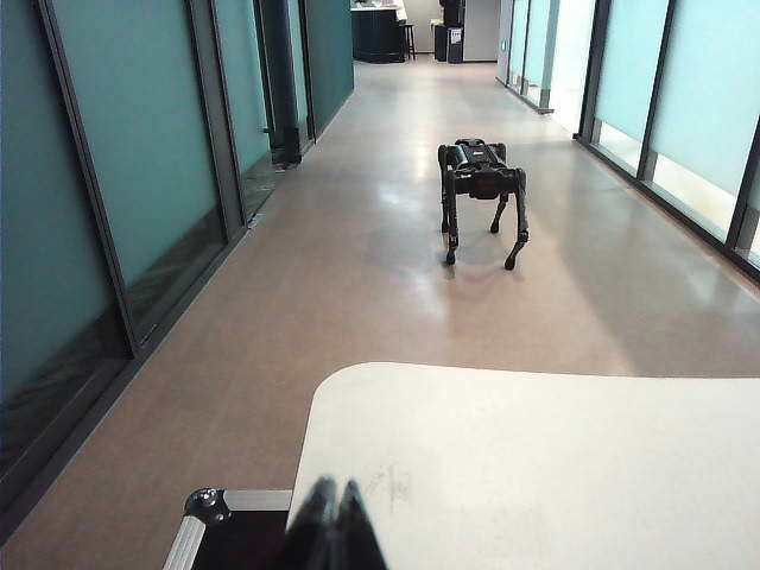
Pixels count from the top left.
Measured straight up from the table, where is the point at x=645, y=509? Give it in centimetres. Around 0.0 cm.
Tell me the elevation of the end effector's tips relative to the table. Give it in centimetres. Around 16.4 cm.
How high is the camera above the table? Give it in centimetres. Around 23.9 cm.
